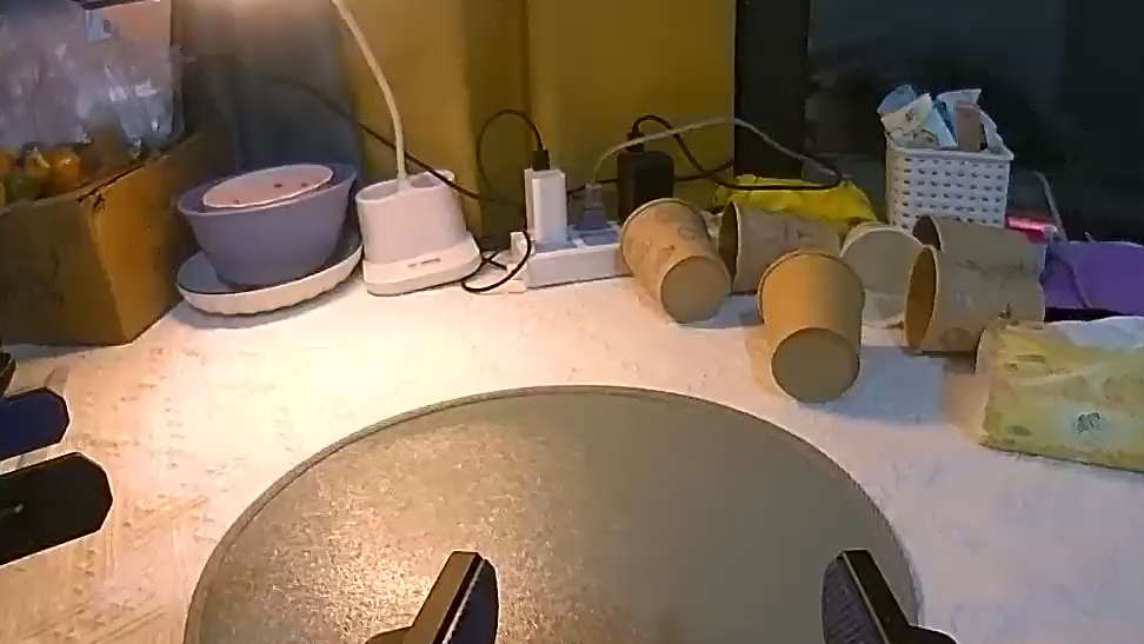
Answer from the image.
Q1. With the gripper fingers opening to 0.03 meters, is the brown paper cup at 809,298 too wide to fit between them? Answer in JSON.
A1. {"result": true}

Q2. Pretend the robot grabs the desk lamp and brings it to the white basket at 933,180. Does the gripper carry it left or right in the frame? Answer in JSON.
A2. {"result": "right"}

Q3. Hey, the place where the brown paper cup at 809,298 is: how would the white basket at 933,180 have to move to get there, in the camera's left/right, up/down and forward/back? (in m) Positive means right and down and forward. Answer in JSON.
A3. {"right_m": -0.128, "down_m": 0.107, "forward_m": -0.113}

